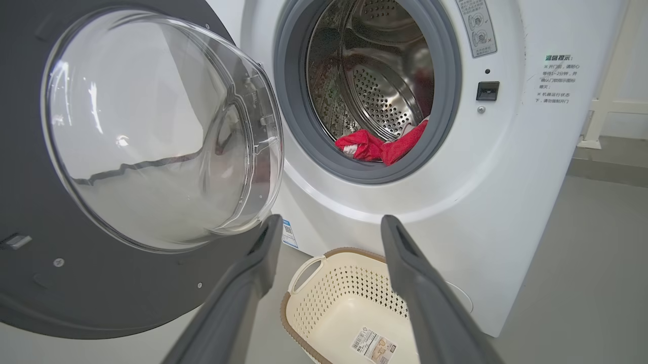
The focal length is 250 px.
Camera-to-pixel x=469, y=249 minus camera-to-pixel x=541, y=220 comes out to 8.8 centimetres.
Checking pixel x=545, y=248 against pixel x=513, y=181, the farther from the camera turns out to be pixel x=545, y=248.
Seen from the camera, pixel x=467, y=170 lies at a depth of 35.6 centimetres.
